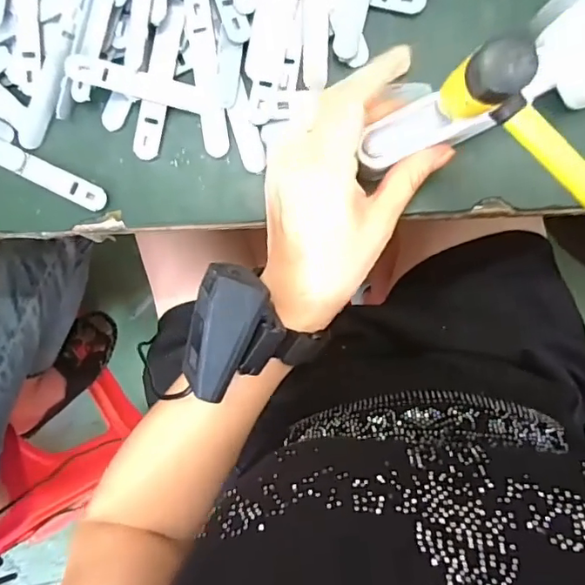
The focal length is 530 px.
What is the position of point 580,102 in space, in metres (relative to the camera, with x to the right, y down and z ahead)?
(0.153, -0.102, 0.298)

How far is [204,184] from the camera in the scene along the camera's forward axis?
32.8cm

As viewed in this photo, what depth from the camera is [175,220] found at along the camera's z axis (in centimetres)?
33.5

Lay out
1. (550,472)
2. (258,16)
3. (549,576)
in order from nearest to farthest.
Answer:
(549,576) → (550,472) → (258,16)

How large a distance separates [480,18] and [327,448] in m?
0.269

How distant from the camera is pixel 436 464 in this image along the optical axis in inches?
8.88

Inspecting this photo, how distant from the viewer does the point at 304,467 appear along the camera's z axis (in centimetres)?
22.7

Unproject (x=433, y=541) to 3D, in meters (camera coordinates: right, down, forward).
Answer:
(0.051, 0.092, 0.198)

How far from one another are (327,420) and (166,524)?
0.395 feet

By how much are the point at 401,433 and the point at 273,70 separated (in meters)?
0.228

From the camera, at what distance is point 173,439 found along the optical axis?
32.8 centimetres

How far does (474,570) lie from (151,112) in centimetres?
29.1

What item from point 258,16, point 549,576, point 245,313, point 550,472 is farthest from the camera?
point 258,16

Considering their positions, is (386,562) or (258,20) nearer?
(386,562)

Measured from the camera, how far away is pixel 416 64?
13.00 inches

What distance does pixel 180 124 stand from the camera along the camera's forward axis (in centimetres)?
32.8

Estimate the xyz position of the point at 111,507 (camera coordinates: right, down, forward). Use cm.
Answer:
(-11.3, 13.4, 32.0)

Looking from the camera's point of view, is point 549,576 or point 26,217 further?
point 26,217

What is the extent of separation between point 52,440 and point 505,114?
99.3cm

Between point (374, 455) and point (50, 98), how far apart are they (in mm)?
287

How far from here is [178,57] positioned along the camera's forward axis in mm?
325

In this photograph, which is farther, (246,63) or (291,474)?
(246,63)

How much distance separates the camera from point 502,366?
1.400ft
